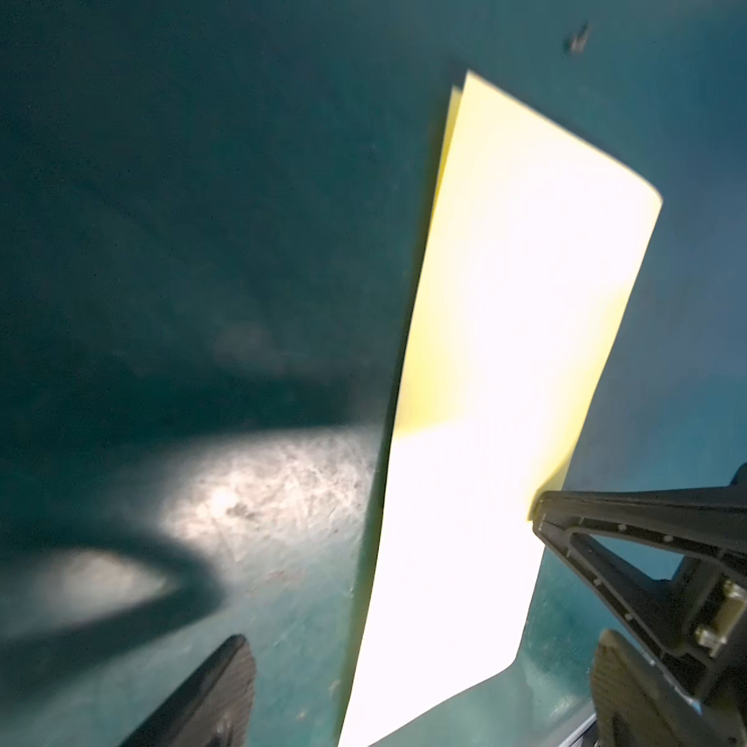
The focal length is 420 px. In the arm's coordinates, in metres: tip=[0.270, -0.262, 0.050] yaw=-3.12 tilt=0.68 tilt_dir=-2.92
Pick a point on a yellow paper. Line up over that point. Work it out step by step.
Yellow paper: at (543, 213)
Where the gripper would land: (336, 538)
Gap right in the image ~ 0.070 m
Gap up in the image ~ 0.086 m
Image right, in the arm's axes = (cos(yaw), sin(yaw)) = (cos(-3.12), sin(-3.12)) = (-1.000, -0.022)
Image up, in the arm's axes = (-sin(yaw), cos(yaw)) = (0.022, -1.000)
Move = gap right * image right + gap up * image up = 0.070 * (-1.000, -0.022) + 0.086 * (0.022, -1.000) = (-0.068, -0.088) m
Target = tip + move = (0.270, -0.262) + (-0.068, -0.088) = (0.202, -0.350) m
Length of the move = sqrt((-0.068)**2 + (-0.088)**2) = 0.111 m
Lined up before the move (within 0.02 m)? 0.111 >= 0.02, so no
